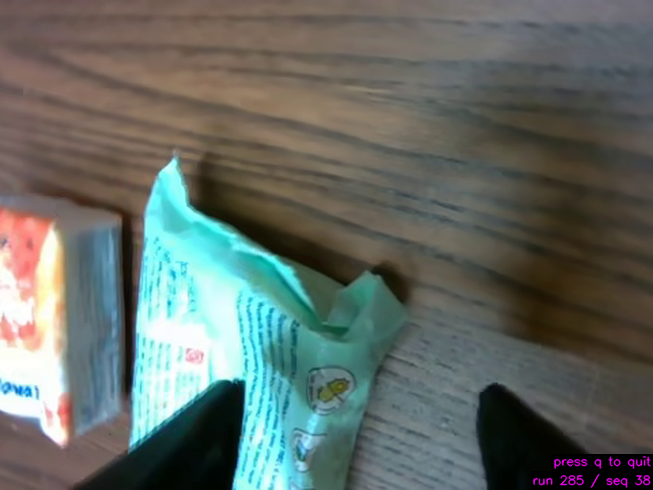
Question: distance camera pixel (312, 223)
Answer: About 12.5cm.

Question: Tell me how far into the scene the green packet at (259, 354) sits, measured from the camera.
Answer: It's about 10.2cm away.

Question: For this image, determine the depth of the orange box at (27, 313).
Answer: It's roughly 14.2cm from the lens.

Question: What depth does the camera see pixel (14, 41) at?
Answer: That's 15.7cm.

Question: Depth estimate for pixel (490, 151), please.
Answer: Around 10.2cm.

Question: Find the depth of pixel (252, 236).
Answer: I'd estimate 13.4cm.

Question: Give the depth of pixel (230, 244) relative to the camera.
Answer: 10.8cm, roughly.

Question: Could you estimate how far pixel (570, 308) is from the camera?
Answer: That's 10.1cm.

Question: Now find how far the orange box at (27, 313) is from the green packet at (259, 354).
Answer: About 8.5cm, straight-line.

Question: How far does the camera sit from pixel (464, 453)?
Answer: 12.1cm or so.

